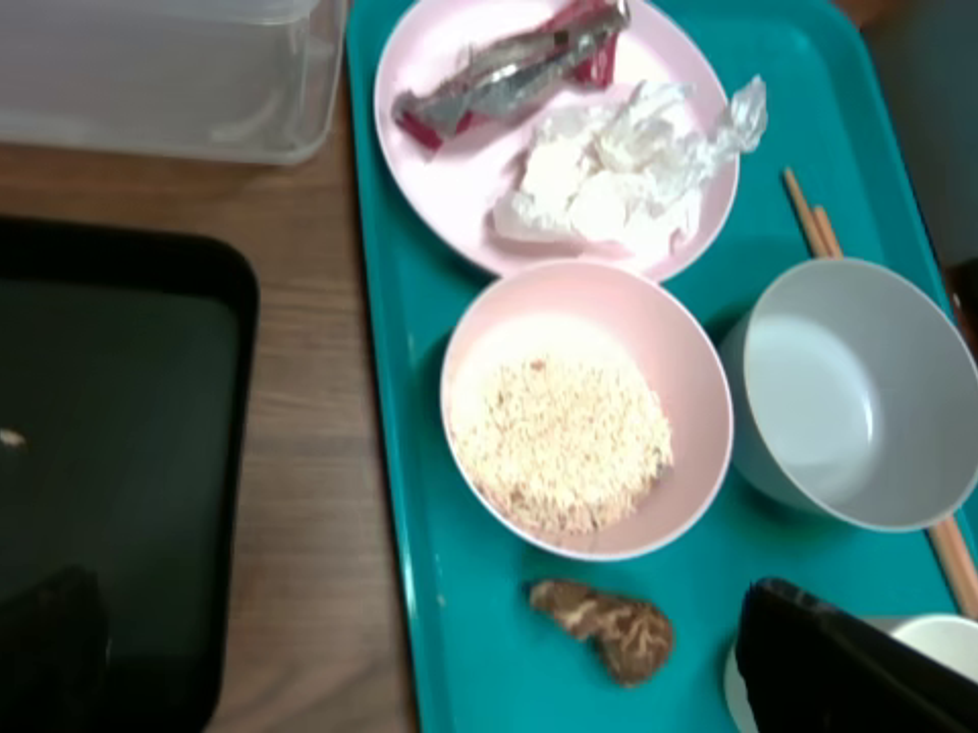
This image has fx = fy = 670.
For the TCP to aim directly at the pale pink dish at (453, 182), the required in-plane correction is 0.5 inches right and 0.5 inches up.
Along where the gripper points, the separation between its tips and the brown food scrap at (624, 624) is 4.6 inches.
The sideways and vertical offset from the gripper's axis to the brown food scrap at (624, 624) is 3.1 inches right and 5.1 inches down.
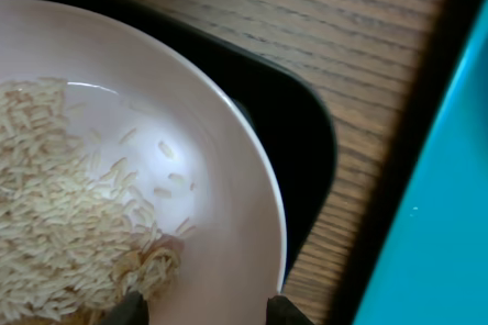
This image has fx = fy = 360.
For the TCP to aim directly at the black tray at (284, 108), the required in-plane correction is 1.1 inches right and 1.6 inches up.
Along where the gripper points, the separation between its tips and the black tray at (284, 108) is 2.2 inches.
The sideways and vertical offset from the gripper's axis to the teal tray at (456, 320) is 4.8 inches right and 2.5 inches down.
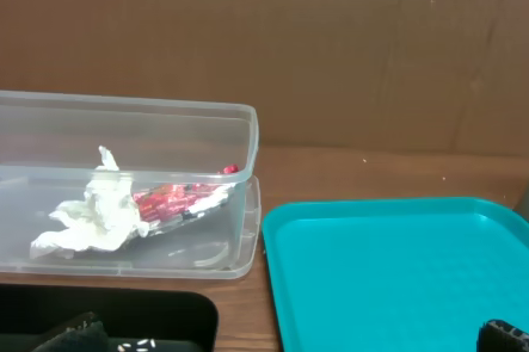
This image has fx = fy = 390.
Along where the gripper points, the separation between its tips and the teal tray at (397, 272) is 9.1 inches.
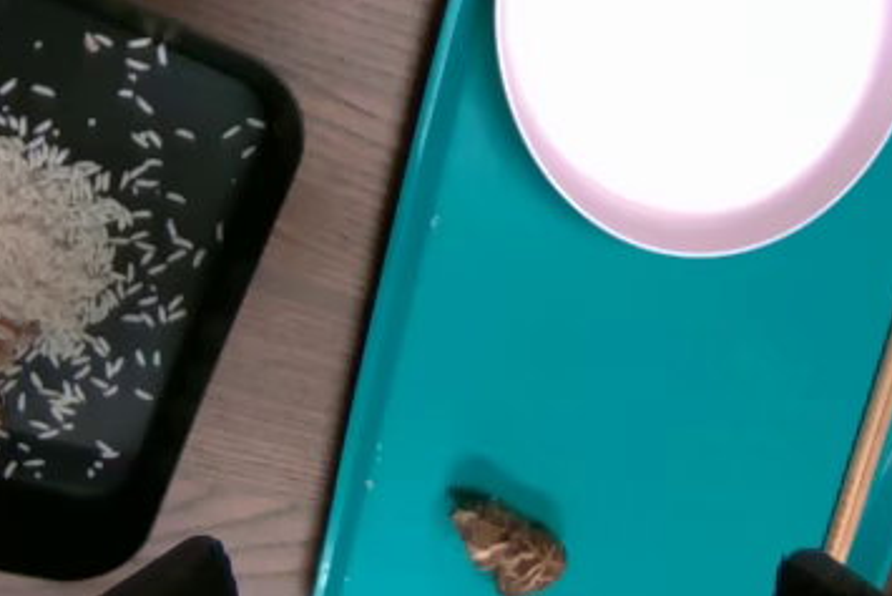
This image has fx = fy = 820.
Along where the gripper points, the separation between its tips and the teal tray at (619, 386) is 9.4 inches.
